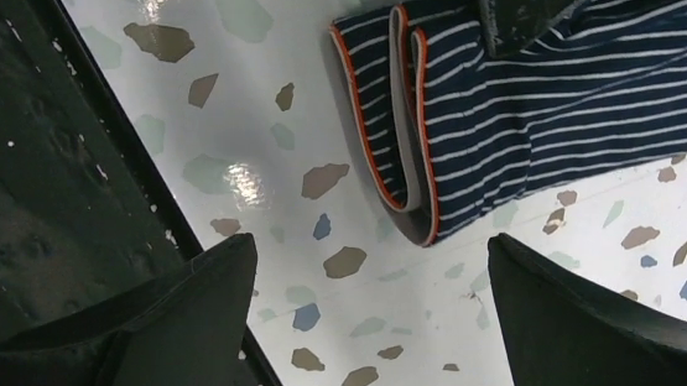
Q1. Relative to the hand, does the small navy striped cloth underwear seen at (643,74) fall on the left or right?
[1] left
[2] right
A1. [2]

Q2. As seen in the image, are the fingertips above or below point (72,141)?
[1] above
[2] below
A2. [2]

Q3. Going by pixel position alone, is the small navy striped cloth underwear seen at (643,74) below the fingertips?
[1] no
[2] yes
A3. [1]

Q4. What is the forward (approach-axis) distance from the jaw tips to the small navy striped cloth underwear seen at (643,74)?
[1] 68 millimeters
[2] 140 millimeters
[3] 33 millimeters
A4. [1]

